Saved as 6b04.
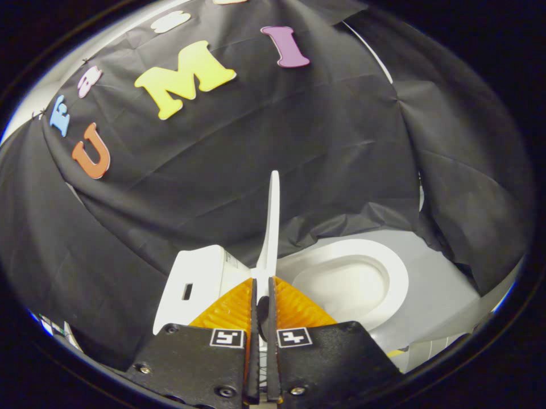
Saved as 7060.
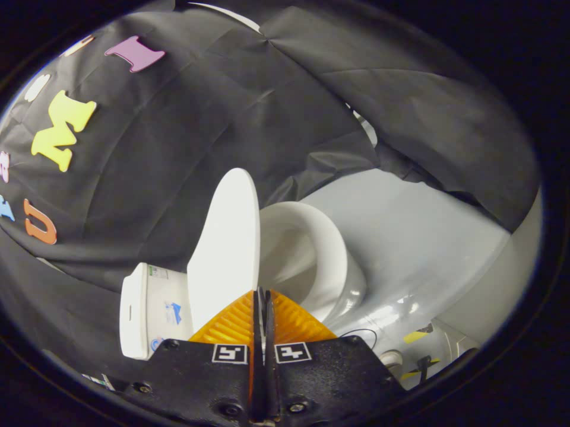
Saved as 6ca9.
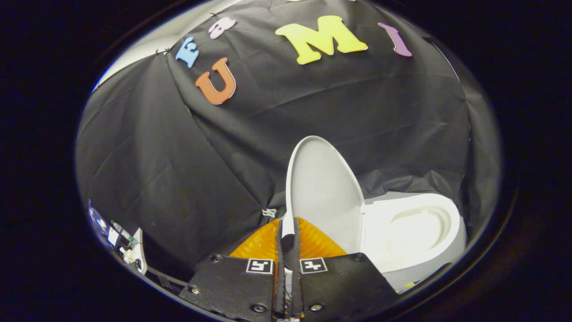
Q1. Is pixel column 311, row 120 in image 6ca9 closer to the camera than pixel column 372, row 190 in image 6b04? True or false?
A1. True.

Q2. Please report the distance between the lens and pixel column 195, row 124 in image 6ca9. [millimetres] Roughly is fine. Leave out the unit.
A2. 779

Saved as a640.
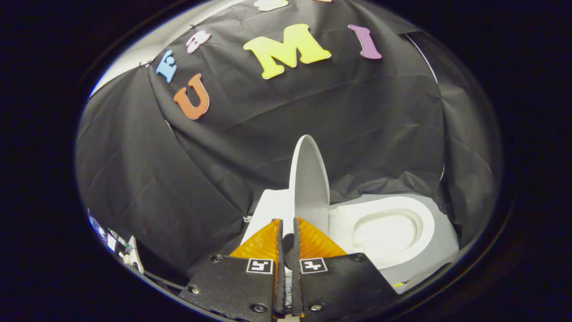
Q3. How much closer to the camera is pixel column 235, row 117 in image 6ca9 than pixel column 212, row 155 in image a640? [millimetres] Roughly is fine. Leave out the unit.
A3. 147

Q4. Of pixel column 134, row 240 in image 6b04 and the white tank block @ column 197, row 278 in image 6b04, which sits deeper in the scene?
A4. pixel column 134, row 240 in image 6b04

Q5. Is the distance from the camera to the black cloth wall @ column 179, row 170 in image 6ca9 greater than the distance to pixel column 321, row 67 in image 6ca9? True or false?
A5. True.

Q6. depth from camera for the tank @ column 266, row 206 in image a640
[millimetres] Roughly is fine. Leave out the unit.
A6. 507

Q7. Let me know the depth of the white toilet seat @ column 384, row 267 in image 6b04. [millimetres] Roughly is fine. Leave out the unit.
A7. 412

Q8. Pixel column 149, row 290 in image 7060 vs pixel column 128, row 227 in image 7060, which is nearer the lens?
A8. pixel column 149, row 290 in image 7060

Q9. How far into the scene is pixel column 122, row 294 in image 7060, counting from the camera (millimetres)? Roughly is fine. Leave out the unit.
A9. 415

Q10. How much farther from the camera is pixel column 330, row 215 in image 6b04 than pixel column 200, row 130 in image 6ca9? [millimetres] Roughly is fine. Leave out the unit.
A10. 259

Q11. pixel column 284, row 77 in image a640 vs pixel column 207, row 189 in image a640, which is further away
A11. pixel column 207, row 189 in image a640

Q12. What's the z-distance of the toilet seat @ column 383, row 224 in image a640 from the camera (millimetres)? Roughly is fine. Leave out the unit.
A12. 400

